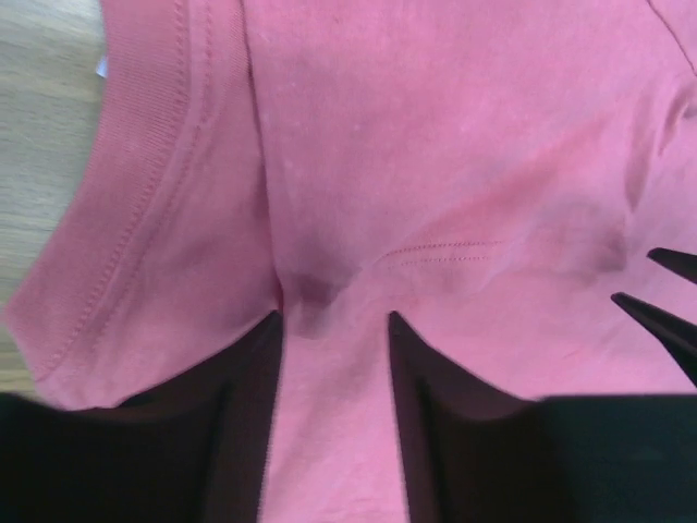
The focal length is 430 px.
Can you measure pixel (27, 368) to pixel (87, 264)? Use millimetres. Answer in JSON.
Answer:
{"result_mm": 46}
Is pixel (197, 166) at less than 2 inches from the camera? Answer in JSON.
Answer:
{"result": false}
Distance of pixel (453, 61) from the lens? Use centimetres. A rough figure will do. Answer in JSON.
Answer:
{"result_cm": 16}
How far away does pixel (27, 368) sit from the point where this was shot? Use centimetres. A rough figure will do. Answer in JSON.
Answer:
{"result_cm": 15}
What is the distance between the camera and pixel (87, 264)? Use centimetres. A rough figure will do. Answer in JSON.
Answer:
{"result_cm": 14}
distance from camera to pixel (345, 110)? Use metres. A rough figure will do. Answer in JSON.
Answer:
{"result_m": 0.15}
